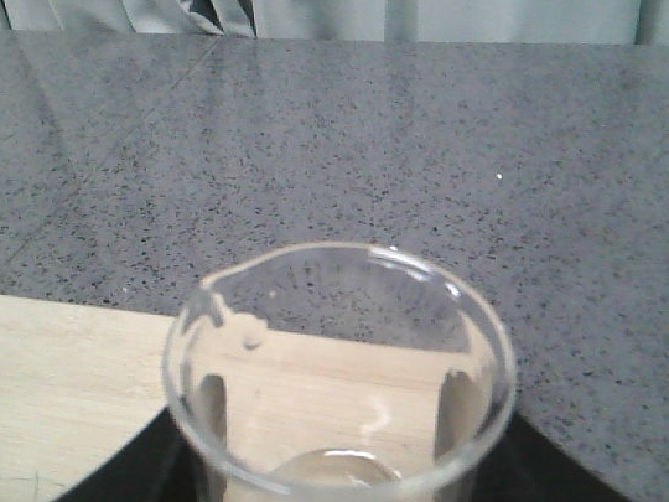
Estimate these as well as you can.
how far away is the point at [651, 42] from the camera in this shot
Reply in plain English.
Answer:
Around 17.9 in.
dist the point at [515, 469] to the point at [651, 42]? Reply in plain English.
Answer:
Roughly 18.3 in in a straight line.
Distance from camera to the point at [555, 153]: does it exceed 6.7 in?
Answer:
yes
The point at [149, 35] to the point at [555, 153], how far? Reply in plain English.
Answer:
Somewhere around 14.0 in.
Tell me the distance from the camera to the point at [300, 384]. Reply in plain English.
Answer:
Estimated at 3.9 in.
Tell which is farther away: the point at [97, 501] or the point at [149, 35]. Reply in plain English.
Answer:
I'd go with the point at [149, 35].
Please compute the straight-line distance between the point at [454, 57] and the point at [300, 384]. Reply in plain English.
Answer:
Estimated: 15.5 in.
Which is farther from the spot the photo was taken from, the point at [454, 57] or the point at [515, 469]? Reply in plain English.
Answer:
The point at [454, 57] is more distant.
